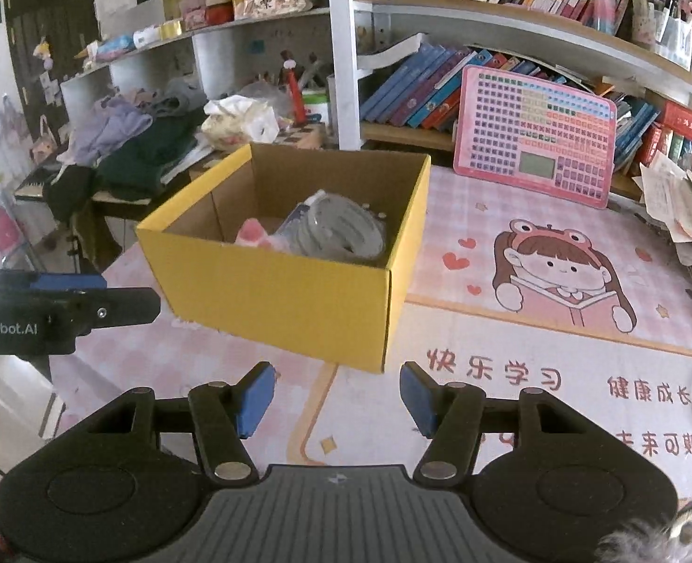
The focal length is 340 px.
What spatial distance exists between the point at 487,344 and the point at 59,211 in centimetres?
84.7

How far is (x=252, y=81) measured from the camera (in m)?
0.784

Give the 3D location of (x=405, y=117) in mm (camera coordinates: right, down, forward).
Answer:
(127, -342, 669)

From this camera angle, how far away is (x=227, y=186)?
1.318 feet

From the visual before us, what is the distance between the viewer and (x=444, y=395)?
0.091 meters

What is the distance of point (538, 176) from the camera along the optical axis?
54.6 cm

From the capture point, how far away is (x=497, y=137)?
1.808ft

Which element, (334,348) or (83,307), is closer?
(83,307)

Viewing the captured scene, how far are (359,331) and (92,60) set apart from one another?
1.194 m

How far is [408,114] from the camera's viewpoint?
2.180 feet

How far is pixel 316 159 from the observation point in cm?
40.8

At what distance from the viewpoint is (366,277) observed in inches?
8.94

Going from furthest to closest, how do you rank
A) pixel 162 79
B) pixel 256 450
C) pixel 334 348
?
pixel 162 79 > pixel 334 348 > pixel 256 450

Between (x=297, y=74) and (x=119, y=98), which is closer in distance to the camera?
(x=119, y=98)

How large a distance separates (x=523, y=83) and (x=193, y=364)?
0.672m

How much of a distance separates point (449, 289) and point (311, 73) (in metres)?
0.611

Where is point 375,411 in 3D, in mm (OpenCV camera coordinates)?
(25, 106, 271)

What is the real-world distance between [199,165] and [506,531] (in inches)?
25.34

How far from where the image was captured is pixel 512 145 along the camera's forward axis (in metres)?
0.546

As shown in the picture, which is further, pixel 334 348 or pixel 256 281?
pixel 334 348

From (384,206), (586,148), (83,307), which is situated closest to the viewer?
(83,307)

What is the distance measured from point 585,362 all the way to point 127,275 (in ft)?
1.852

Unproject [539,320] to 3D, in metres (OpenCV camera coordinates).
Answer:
(0.209, 0.041, 0.335)
